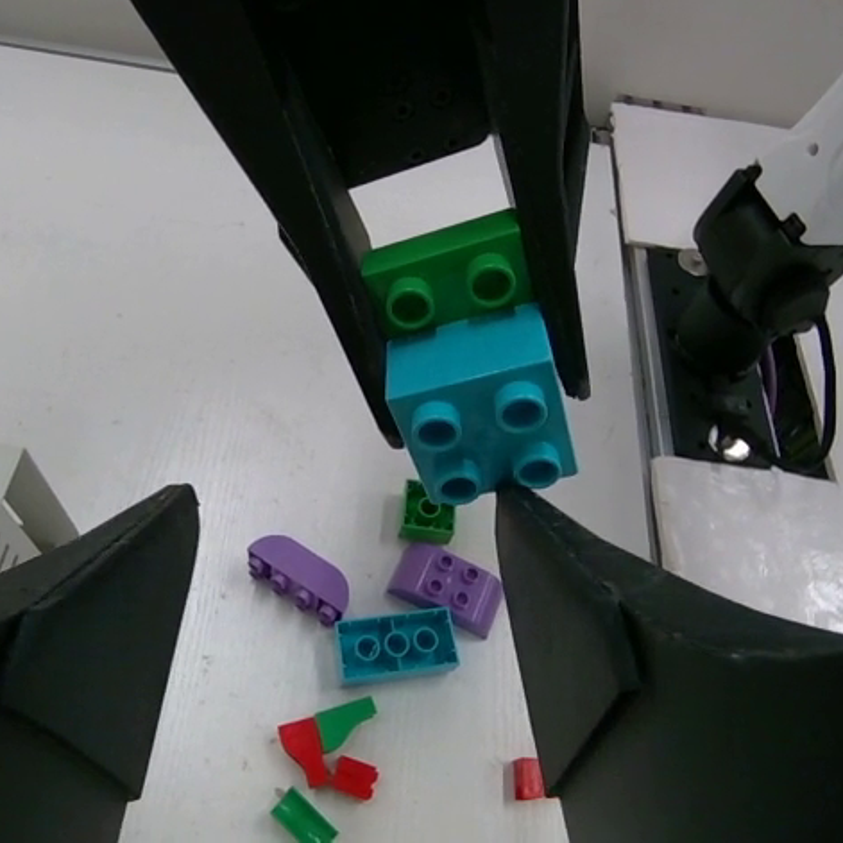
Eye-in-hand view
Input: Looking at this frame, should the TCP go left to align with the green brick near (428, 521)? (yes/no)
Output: No
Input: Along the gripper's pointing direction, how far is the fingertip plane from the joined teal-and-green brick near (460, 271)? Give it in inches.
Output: Around 1.0in
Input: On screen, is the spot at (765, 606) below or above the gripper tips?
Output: Below
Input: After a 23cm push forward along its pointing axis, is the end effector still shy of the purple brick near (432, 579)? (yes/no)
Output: No
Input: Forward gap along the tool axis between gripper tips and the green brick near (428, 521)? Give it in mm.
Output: Around 136mm
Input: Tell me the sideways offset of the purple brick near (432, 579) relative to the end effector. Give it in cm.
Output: Right 4.2cm
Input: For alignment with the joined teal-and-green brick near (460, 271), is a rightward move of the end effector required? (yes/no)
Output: Yes
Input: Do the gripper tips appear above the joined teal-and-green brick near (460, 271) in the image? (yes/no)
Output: No
